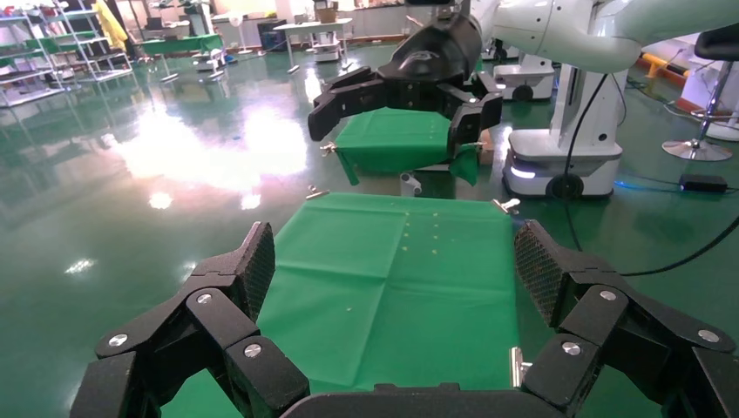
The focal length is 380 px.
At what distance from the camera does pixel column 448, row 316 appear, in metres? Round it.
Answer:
Roughly 0.76 m from the viewpoint.
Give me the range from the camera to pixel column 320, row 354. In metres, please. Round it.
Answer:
About 0.70 m.
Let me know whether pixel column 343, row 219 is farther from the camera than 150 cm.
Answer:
No.
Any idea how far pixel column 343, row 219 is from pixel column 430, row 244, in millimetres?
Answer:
Just about 276 mm.
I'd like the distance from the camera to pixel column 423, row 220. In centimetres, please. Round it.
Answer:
108 cm or so.
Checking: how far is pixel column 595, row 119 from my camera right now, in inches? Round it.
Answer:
Looks like 76 in.
